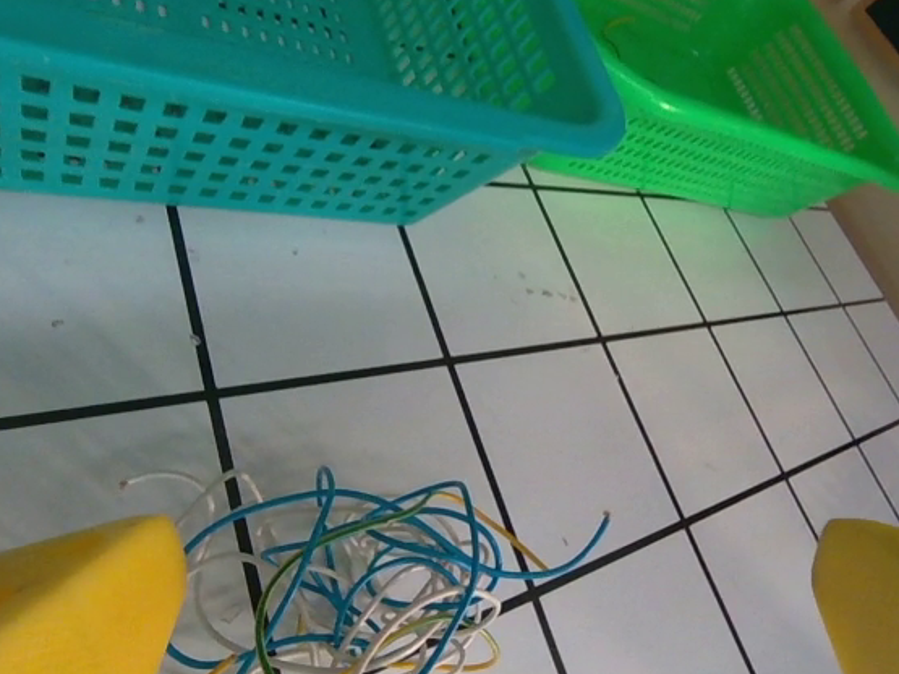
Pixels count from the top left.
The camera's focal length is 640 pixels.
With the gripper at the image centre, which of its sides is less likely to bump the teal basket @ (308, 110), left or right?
Right

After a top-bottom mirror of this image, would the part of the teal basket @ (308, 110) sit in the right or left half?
Left

